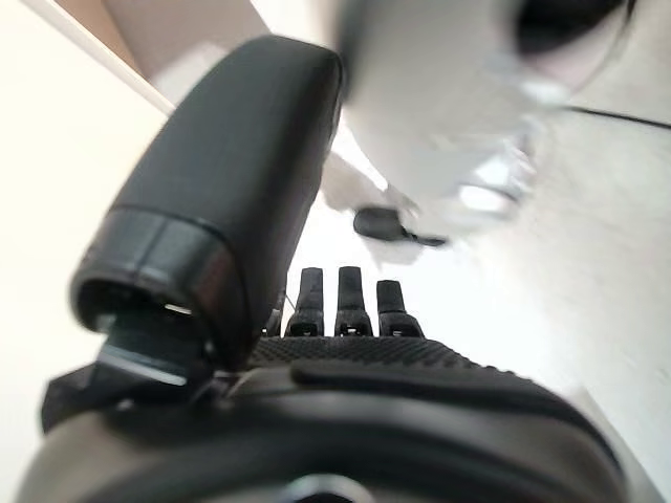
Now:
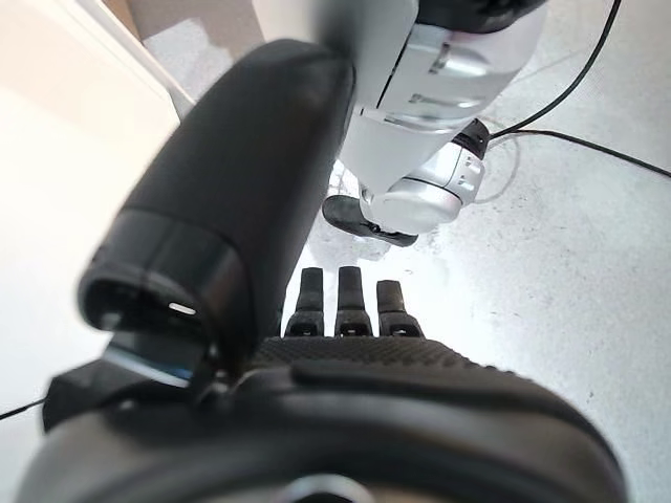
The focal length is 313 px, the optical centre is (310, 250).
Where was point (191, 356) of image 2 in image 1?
on the gripper
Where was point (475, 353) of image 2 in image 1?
[531, 346]
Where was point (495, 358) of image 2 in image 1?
[553, 349]
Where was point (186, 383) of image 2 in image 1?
on the gripper
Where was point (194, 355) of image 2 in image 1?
on the gripper
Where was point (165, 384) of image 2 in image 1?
on the gripper
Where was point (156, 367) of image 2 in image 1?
on the gripper
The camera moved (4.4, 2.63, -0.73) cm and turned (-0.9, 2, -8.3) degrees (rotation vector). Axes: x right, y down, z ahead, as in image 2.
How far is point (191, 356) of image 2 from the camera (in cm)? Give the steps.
Same point in image 1: it moves with the camera, so can't triangulate
Depth by eye ≈ 5.2 cm
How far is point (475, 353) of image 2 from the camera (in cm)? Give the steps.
Same point in image 1: (531, 346)
Lens distortion: small
With the camera's turn undone = (531, 346) rotated by (0.9, -2, 8.3) degrees = (499, 368)
Disparity in x = 499 - 475 = 24 px
Pixels from centre = 499 - 310 = 189 px
Depth = (focal length · move right - pixels from centre · move ahead) / disparity = (313 · 4.4 - 189 · (-0.73)) / 24 = (1377.2 - (-137.97)) / 24 = 1515.17 / 24 = 63.1 cm
